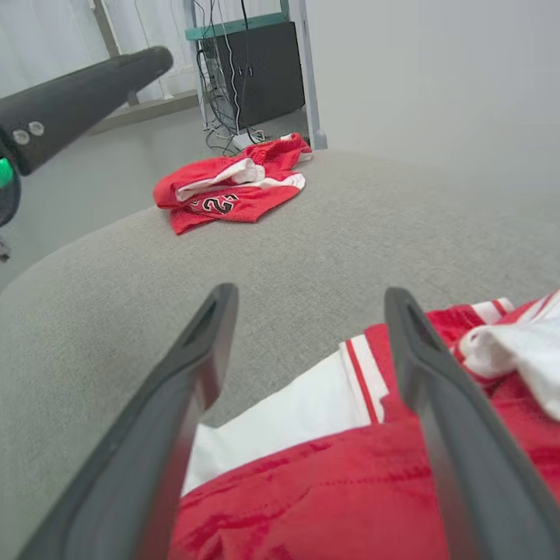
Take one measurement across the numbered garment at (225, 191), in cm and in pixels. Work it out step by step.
Real span ~ 15.9 cm
Opposite edges: (167, 209), (294, 171)
Apparent span = sqrt((294 - 167)**2 + (209 - 171)**2) = 133 px
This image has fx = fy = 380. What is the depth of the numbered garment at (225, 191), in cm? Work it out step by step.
Depth = focal length * real span / apparent span = 380 * 15.9 / 133 = 45.4 cm
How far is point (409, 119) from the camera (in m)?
0.802
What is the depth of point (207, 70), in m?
1.906
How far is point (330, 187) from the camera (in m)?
0.437
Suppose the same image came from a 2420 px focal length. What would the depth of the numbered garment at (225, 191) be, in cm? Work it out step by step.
Depth = focal length * real span / apparent span = 2420 * 15.9 / 133 = 289.3 cm
